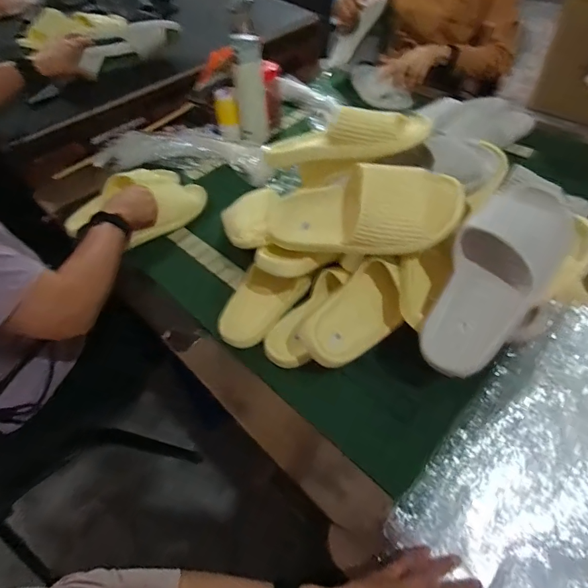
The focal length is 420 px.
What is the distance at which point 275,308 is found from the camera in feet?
2.085

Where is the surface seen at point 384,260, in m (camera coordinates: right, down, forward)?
(0.128, -0.047, 0.591)

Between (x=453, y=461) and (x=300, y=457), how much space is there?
0.182m

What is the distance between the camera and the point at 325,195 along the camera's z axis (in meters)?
0.599

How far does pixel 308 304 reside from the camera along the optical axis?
629 mm

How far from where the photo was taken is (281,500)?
2.999 feet

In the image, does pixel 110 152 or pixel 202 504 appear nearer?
pixel 110 152

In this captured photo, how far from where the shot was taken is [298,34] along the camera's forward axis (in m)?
1.184

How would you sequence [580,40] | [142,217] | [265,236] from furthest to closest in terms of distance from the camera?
[580,40] → [142,217] → [265,236]

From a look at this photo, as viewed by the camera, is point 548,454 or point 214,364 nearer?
point 548,454

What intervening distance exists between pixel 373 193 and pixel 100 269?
1.265 feet

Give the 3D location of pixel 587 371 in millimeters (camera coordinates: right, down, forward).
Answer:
(347, 91, 492)

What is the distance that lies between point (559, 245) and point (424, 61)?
2.244 ft

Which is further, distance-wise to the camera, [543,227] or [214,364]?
[214,364]

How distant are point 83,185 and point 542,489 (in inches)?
40.56

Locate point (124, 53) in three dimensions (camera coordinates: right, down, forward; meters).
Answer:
(-0.387, -0.551, 0.954)

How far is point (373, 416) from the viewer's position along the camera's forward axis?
562 mm

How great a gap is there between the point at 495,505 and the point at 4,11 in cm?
177.0

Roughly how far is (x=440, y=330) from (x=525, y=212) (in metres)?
0.179

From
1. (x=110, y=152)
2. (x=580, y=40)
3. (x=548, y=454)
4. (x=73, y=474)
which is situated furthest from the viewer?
(x=580, y=40)

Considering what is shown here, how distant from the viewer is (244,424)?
56.3 cm

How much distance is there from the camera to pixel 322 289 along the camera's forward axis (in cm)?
63.8

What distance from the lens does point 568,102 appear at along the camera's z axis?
1.876 m
